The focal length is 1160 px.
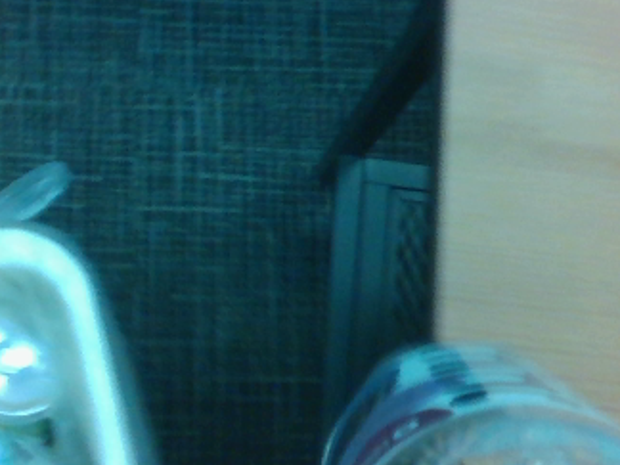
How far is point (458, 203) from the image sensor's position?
1.411 ft

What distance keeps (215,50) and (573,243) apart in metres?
0.608

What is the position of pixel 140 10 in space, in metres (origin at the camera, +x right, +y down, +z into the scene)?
(-0.146, -0.191, 0.987)

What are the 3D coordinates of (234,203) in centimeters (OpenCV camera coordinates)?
(-6.4, -2.4, 98.4)

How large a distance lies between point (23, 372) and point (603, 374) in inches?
11.81

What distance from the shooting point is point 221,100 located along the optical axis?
3.248 feet

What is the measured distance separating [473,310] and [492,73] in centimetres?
8.9

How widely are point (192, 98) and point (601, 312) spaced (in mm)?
608

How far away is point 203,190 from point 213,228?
0.034 metres

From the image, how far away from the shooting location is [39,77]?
97.2cm

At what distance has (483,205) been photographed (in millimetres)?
431

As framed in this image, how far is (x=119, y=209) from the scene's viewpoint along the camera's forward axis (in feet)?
3.189

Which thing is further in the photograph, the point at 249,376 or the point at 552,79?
the point at 249,376

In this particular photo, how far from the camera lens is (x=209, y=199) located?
3.222 ft

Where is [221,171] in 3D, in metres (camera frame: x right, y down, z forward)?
(-0.076, -0.052, 0.985)

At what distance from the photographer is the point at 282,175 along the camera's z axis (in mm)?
991

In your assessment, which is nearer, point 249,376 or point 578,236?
point 578,236

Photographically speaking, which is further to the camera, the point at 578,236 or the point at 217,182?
the point at 217,182

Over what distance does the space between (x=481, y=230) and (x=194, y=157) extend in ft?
1.899

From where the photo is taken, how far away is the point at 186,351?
38.17 inches

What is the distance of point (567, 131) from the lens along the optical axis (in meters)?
0.436
